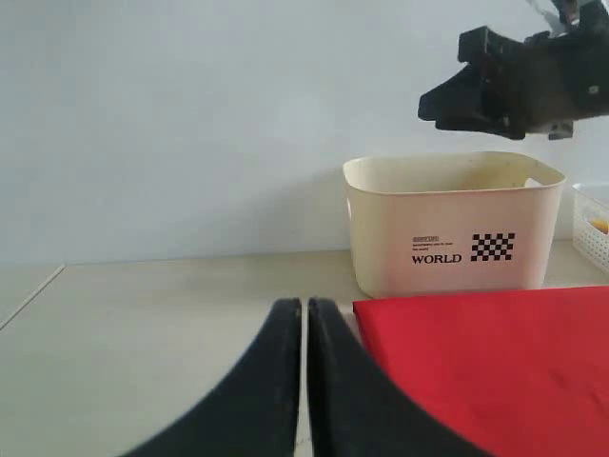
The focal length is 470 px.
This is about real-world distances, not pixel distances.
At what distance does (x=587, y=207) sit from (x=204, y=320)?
55.0 cm

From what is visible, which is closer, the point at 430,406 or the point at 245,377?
the point at 245,377

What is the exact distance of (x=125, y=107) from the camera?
62.8 cm

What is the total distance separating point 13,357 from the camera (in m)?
0.515

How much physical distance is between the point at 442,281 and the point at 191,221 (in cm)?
36.4

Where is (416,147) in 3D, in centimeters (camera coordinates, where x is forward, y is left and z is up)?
(66.4, -16.1, 8.6)

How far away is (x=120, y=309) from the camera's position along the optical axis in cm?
59.4

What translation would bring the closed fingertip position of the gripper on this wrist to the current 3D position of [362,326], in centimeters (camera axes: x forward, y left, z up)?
(38.2, -6.2, -9.4)

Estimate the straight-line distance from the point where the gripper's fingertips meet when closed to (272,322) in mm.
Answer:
22

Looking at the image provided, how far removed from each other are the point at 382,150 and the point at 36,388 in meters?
0.497

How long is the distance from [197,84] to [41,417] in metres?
0.413

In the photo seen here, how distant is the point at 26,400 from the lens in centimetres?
45.0

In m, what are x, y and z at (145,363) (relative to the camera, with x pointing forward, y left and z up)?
(0.492, 0.164, -0.162)

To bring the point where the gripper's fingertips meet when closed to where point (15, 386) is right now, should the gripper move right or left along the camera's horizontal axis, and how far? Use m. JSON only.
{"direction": "left", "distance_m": 0.286}

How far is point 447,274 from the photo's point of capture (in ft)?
1.820

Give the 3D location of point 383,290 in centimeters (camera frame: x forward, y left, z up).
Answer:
(56.8, -9.9, -10.0)

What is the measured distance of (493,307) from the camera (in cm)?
51.3

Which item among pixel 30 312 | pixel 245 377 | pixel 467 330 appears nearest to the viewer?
pixel 245 377

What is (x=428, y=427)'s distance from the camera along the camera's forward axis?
0.215 feet

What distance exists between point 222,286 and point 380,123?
311 mm

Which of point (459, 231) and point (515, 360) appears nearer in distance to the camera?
point (515, 360)

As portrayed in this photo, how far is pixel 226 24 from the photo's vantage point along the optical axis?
0.593 metres

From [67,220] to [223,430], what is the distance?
0.708m

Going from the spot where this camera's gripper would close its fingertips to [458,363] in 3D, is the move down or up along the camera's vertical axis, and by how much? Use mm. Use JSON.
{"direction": "down", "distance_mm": 111}

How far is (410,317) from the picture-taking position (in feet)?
1.658

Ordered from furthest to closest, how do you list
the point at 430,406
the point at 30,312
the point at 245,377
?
the point at 30,312 → the point at 430,406 → the point at 245,377
